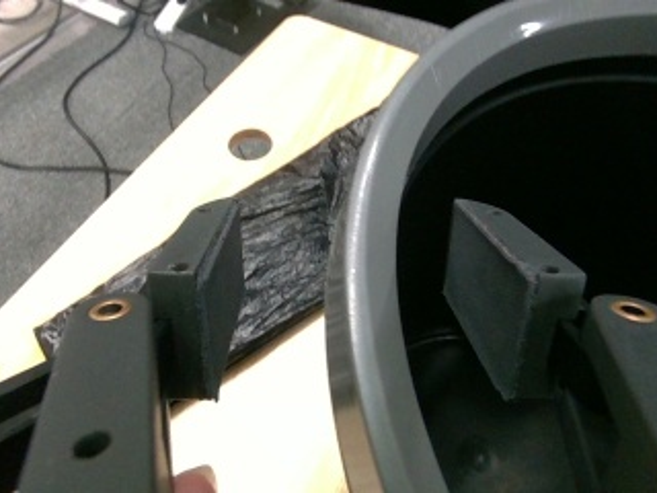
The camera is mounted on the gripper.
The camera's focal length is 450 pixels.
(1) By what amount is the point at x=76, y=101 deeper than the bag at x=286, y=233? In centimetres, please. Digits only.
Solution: 99.4
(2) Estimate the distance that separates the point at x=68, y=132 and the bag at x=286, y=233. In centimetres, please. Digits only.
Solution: 123.8
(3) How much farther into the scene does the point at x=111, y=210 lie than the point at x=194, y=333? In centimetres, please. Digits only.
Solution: 36.1
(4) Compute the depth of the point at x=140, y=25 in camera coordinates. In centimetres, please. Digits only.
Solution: 161.3
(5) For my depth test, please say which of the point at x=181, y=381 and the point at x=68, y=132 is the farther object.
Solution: point at x=68, y=132
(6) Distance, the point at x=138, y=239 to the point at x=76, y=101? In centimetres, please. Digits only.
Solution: 124.4
